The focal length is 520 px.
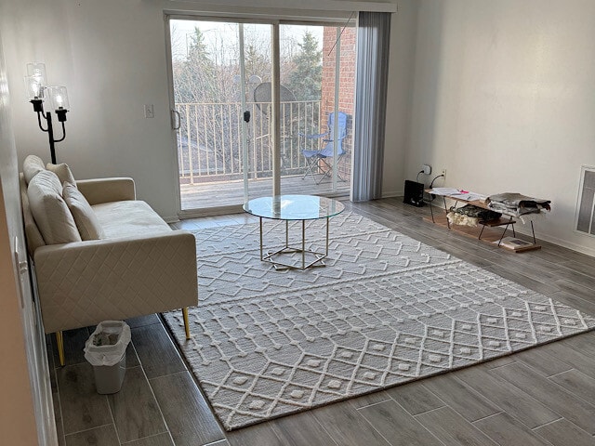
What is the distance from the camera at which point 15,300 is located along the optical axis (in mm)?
790

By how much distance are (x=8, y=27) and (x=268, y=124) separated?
8.45ft

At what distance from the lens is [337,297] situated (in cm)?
347

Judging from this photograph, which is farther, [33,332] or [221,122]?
[221,122]

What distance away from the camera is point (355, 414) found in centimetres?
229

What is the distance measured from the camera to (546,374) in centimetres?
260

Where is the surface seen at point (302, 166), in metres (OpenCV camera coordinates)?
(0.06, -0.67, 6.14)

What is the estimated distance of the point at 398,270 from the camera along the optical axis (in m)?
3.97

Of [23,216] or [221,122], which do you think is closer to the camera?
[23,216]

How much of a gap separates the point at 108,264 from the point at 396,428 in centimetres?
156

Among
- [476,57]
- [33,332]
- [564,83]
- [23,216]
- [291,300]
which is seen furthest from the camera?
[476,57]

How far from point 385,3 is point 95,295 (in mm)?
4669

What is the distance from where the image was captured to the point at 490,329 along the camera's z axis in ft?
9.99

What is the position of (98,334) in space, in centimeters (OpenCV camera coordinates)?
(-97, 54, 251)

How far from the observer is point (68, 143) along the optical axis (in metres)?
4.72

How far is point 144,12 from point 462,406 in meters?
4.26

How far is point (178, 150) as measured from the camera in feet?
17.9

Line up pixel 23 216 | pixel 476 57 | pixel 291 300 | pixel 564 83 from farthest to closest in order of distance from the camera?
pixel 476 57
pixel 564 83
pixel 291 300
pixel 23 216

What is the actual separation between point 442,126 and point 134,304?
4.24 m

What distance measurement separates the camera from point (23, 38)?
14.2ft

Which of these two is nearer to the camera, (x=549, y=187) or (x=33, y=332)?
(x=33, y=332)

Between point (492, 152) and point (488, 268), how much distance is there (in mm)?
1598

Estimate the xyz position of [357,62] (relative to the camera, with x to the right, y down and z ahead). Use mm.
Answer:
(680, -1818, 5859)
